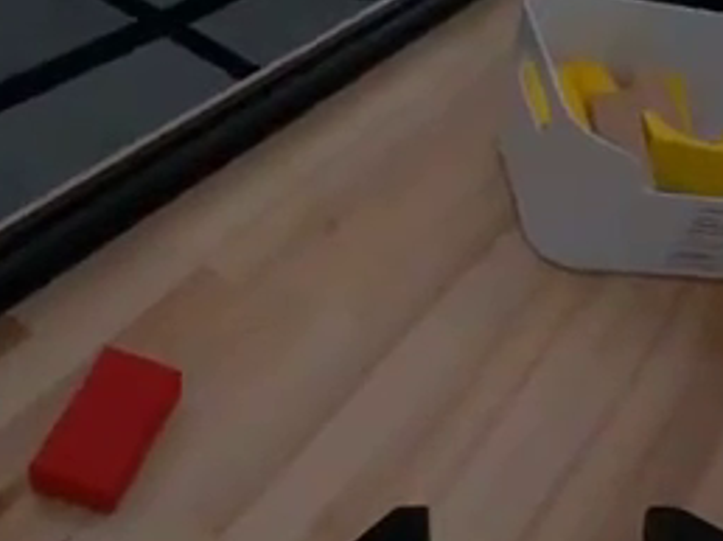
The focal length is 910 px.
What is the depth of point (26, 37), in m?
1.882
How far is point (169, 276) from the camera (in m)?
0.401
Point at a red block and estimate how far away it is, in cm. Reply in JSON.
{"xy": [105, 424], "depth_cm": 32.9}
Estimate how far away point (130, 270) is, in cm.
39.8
